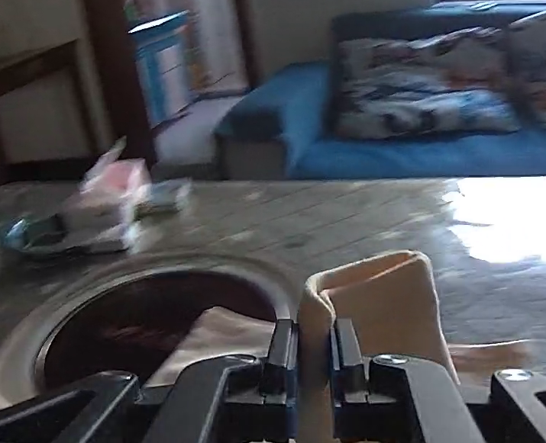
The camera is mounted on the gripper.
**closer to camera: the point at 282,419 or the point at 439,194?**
The point at 282,419.

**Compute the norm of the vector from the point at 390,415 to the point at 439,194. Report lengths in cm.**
Approx. 61.0 cm.

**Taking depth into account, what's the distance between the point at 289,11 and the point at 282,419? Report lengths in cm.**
Approx. 233.6 cm.

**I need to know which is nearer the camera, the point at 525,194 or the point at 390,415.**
The point at 390,415.

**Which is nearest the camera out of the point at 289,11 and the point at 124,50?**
The point at 289,11.

